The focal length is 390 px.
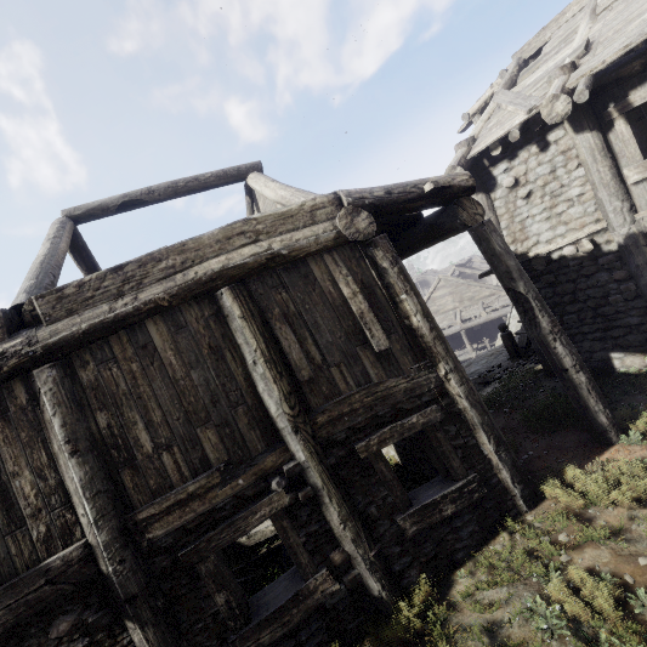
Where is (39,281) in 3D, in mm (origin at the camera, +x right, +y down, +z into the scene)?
(-4292, -652, 5718)

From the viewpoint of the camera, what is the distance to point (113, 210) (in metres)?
9.38

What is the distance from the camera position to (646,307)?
8.16 metres

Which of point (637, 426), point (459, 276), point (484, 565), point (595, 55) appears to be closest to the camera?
point (484, 565)

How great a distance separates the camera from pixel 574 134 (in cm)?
795

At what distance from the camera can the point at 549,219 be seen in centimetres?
901

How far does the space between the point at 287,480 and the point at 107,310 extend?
3159mm

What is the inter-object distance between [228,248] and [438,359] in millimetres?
3475

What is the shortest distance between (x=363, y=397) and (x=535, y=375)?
22.9ft

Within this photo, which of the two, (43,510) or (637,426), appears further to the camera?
(637,426)

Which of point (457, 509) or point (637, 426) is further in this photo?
point (637, 426)

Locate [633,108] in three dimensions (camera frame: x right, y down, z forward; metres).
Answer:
(5.88, -4.10, 7.32)

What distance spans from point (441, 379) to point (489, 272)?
5757 mm

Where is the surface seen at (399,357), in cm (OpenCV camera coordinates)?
(112, 49, 581)

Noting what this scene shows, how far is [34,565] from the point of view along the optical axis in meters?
4.37

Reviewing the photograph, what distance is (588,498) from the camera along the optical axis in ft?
18.9

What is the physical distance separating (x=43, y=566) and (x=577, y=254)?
10.7m

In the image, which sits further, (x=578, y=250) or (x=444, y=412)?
(x=578, y=250)

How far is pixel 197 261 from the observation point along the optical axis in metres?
5.24

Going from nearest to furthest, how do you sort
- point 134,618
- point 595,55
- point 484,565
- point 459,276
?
point 134,618 → point 484,565 → point 595,55 → point 459,276

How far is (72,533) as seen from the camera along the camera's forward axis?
4484 millimetres

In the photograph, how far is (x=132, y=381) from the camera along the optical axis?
485 centimetres

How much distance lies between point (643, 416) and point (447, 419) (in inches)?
142
